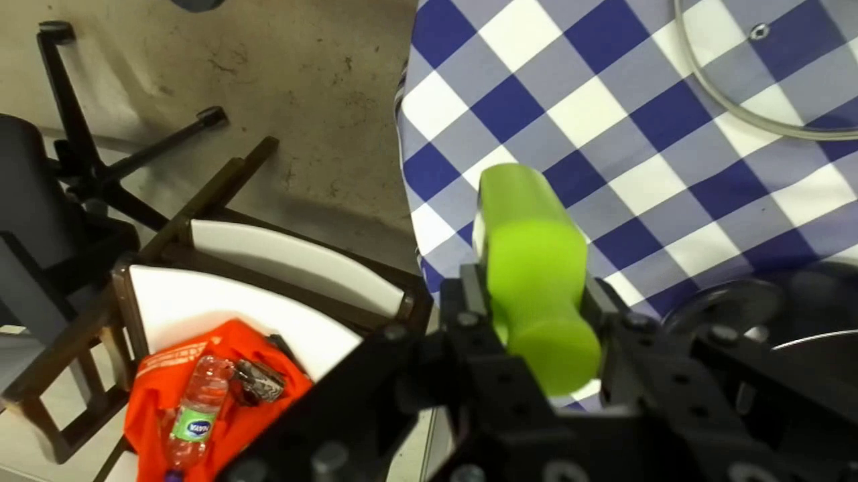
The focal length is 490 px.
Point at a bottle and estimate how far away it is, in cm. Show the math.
Location: (206, 390)
Endpoints: (178, 413), (212, 426)
Size in pixels = sqrt((212 - 178)^2 + (426 - 413)^2) = 36 px
Real size: about 6.0 cm
Distance from the camera = focal length * real size / size in pixels = 490 * 6.0 / 36 = 81.7 cm
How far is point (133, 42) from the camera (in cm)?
117.9
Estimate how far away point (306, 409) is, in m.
0.09
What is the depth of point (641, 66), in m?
0.36
